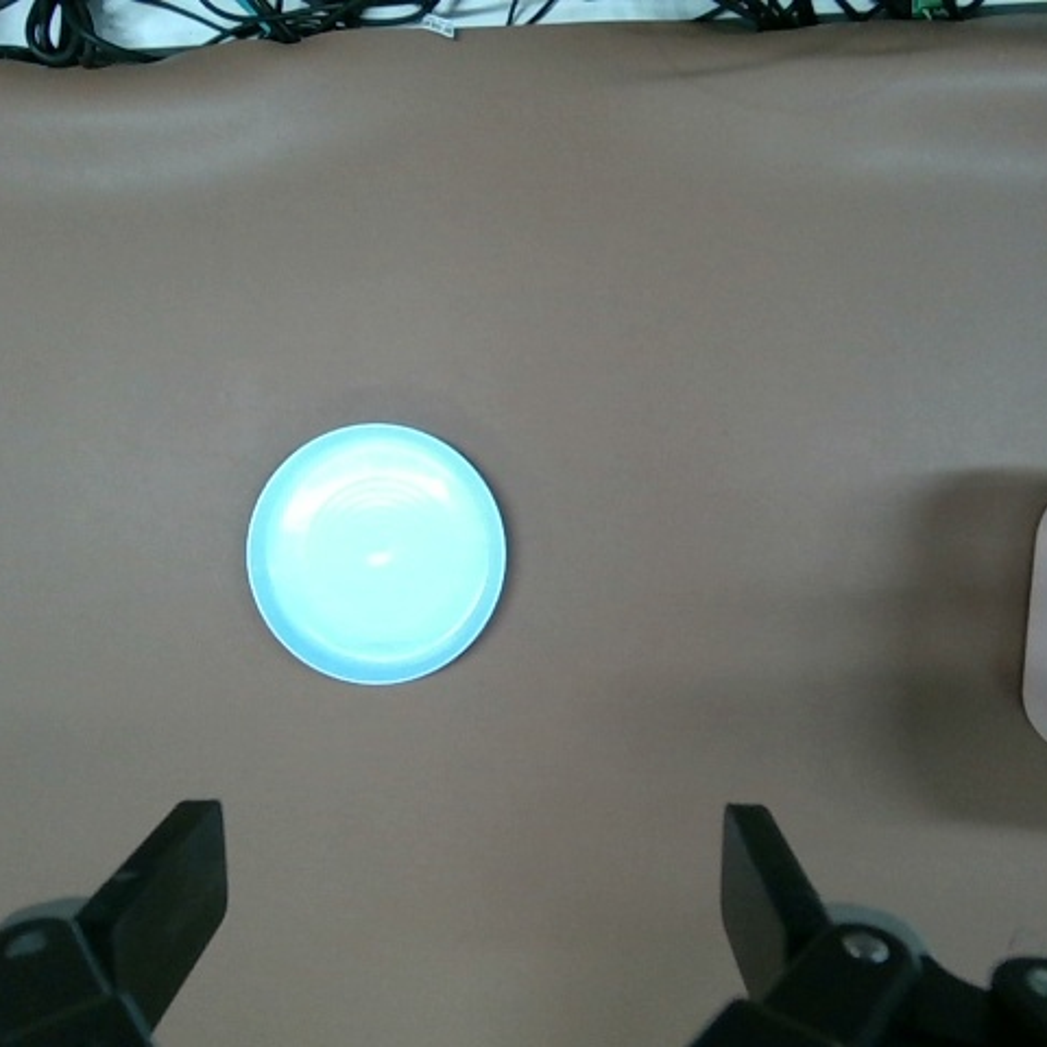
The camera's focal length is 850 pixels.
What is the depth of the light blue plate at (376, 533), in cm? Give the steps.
Physical size ≈ 18.6 cm
Opposite edges: (285, 462), (468, 646)
Size in pixels = √((468 - 285)² + (646 - 462)²) = 260 px
Depth = focal length · physical size / size in pixels = 850 · 18.6 / 260 = 60.8 cm
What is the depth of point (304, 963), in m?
0.622
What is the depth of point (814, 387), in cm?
60.7
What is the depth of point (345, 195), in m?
0.618
